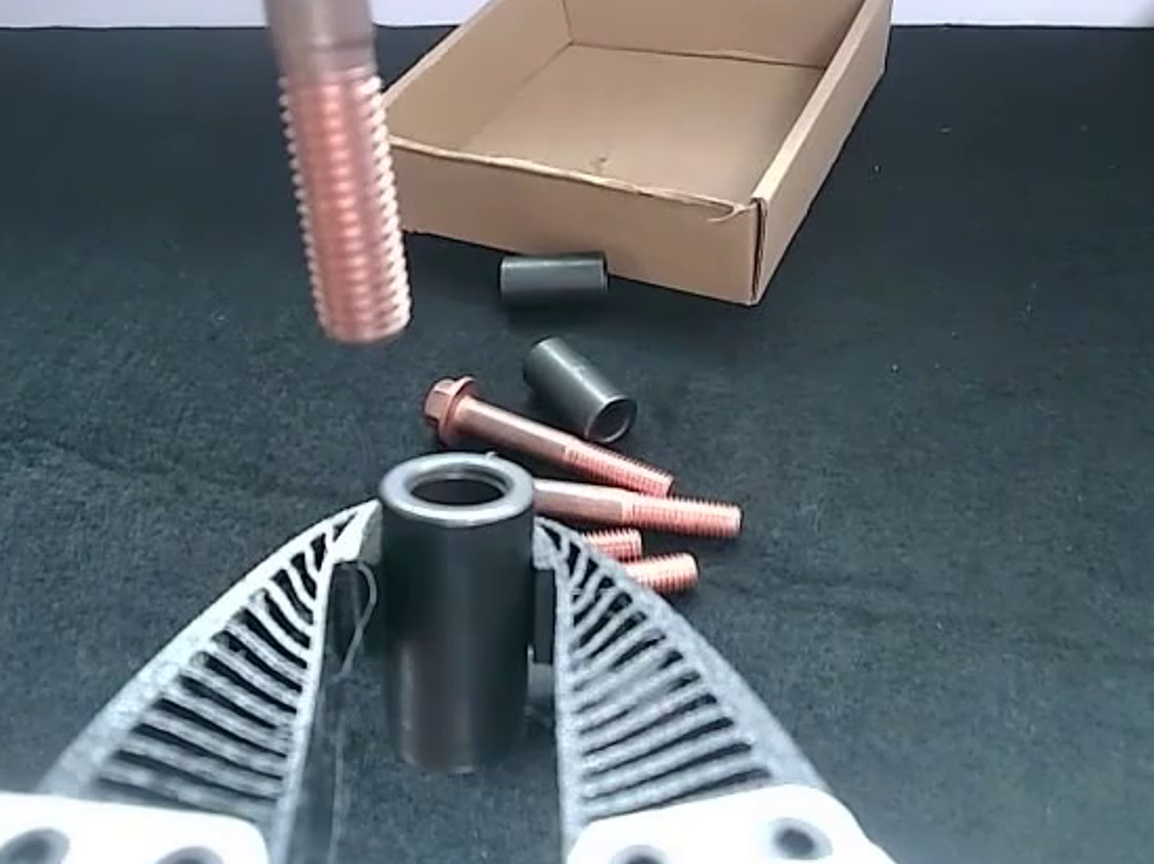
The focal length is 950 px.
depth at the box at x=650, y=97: 411mm
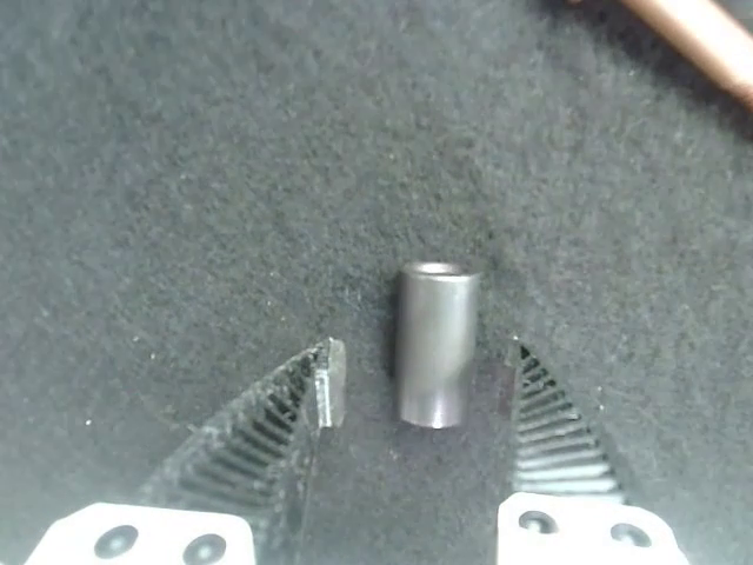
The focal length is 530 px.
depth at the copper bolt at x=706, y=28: 119mm
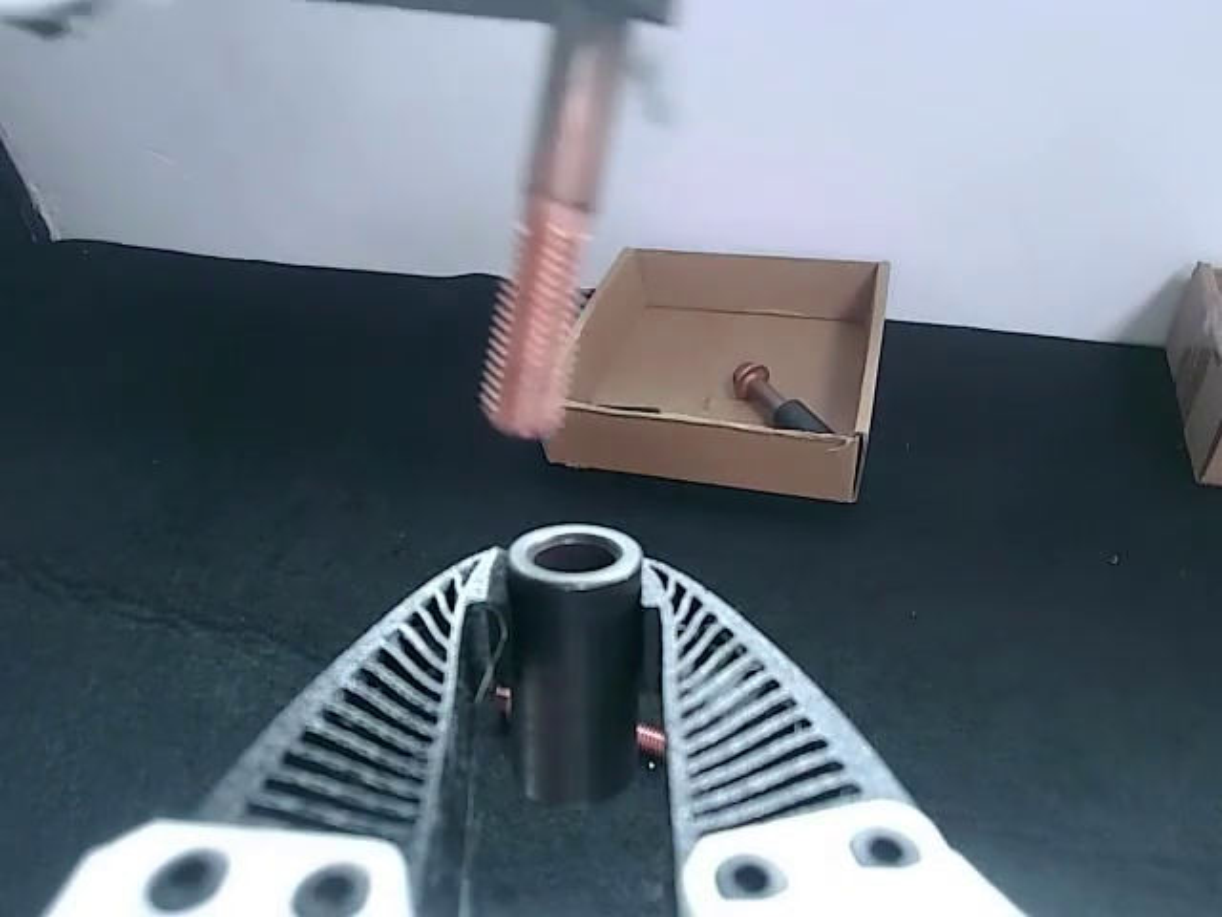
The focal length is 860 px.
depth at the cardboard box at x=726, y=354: 504mm
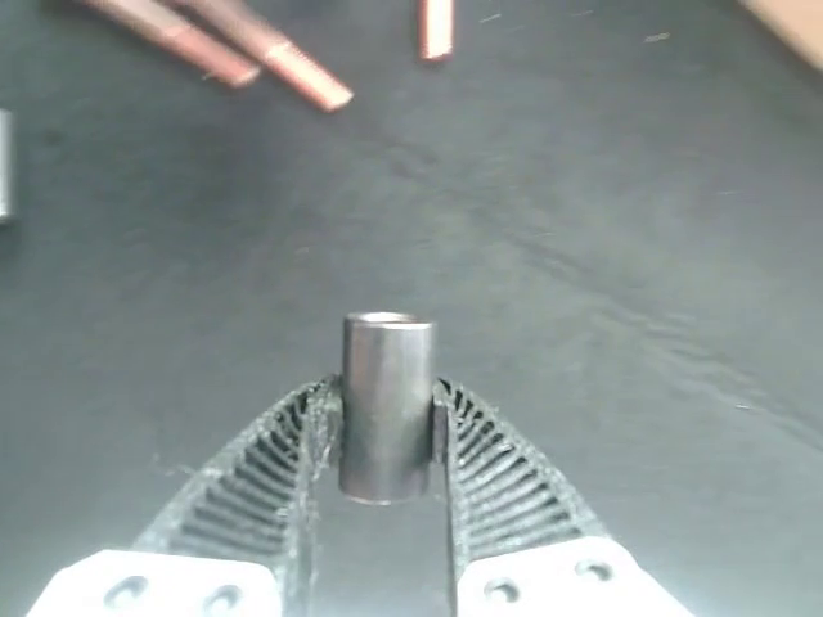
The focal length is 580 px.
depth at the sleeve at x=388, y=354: 118mm
